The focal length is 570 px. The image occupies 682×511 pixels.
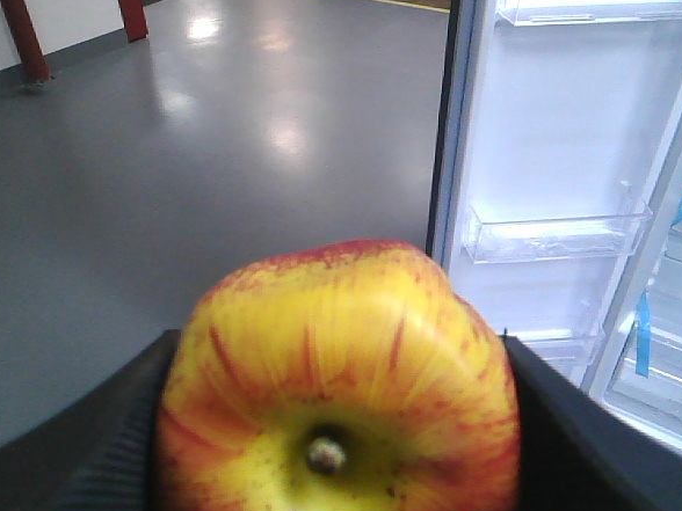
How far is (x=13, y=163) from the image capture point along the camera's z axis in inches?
102.96

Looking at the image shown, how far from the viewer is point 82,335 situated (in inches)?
70.57

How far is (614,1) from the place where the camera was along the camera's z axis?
74.0 cm

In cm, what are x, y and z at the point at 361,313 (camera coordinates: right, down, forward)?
(0.3, 0.9, 8.6)

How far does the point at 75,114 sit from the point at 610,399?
2.809 metres

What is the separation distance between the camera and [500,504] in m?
0.091

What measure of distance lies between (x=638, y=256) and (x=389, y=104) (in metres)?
2.156

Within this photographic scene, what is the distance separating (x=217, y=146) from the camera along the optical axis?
2693mm

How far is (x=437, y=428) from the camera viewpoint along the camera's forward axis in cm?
8.8

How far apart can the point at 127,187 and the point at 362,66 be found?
65.38 inches

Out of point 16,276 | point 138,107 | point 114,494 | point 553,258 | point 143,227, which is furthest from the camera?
point 138,107

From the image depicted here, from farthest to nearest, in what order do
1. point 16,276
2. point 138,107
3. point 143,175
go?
1. point 138,107
2. point 143,175
3. point 16,276

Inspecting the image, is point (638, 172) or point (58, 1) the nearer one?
point (638, 172)

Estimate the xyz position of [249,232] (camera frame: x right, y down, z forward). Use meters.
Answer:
(-0.346, -0.088, 2.173)

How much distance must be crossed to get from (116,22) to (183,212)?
2.039 metres

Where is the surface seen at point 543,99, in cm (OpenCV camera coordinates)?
(29.9, -23.2, 84.0)

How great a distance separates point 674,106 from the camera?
83.3cm

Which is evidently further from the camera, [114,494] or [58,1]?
[58,1]

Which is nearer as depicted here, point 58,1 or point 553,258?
point 553,258

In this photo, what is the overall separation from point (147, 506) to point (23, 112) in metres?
3.441

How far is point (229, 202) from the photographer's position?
2333mm

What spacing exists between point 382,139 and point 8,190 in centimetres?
164.8

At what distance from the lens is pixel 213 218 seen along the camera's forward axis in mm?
2245
